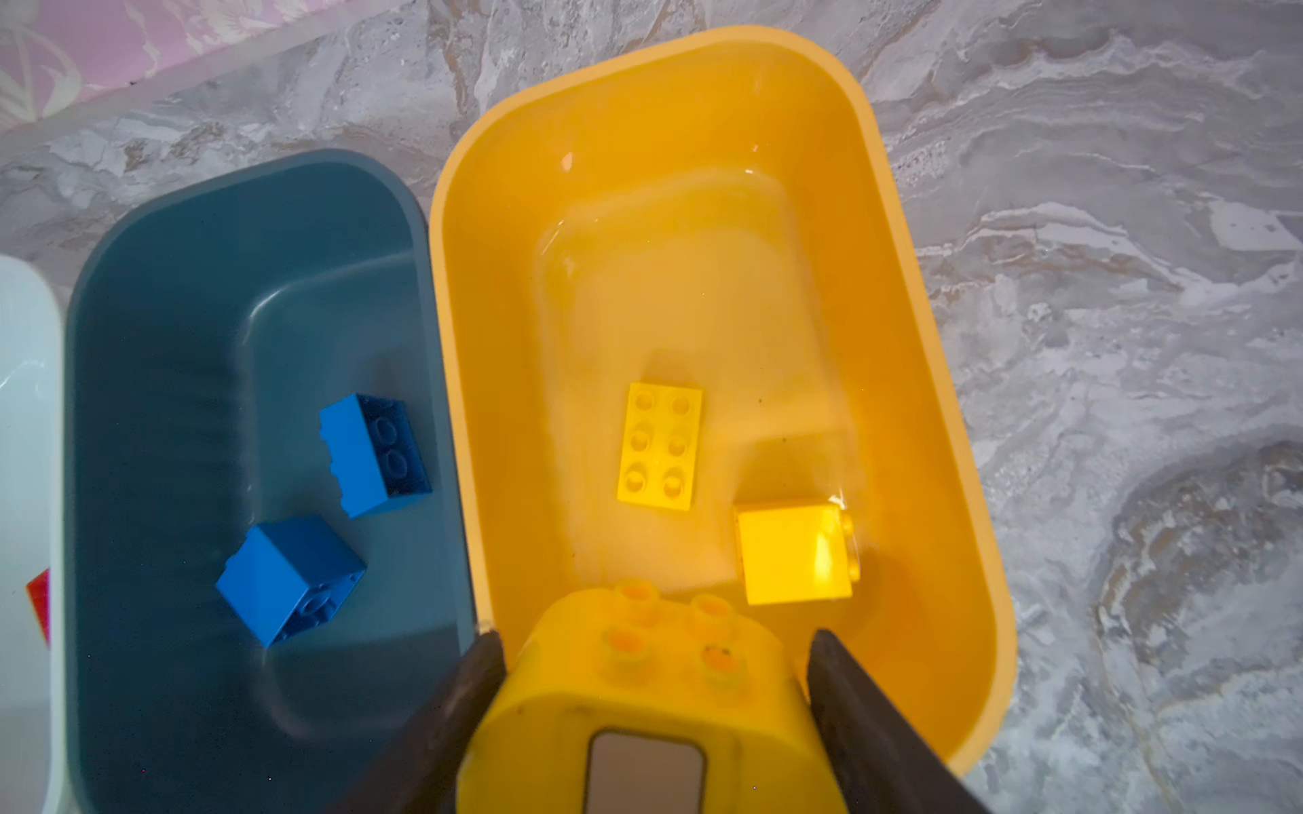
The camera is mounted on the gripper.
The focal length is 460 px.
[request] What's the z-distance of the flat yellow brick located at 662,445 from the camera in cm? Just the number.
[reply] 19.4
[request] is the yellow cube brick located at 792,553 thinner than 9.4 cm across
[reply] yes
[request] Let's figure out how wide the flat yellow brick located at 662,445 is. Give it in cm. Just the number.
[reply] 3.2
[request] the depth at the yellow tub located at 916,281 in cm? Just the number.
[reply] 14.5
